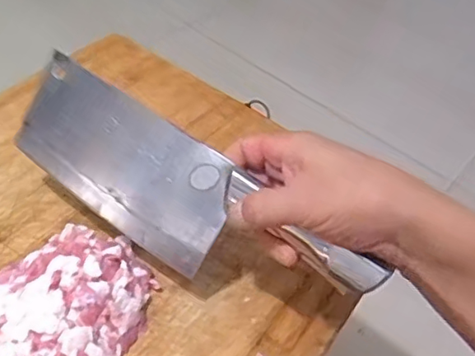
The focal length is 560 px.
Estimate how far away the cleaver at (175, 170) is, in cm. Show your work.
Edge pixels: (46, 66), (376, 289)
Real size ≈ 29.1 cm
Size in pixels = √((376 − 46)² + (289 − 66)²) = 398 px
Distance from the camera = focal length × real size / size in pixels = 560 × 29.1 / 398 = 40.9 cm
